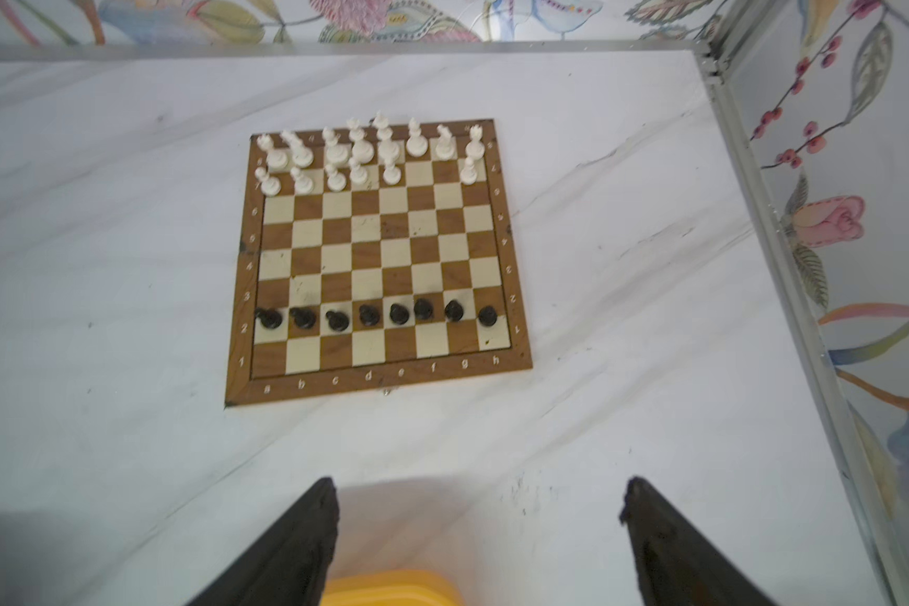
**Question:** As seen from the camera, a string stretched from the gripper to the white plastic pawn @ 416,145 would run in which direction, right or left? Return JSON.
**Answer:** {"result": "left"}

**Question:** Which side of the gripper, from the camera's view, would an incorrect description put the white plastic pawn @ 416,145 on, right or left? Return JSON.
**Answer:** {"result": "right"}

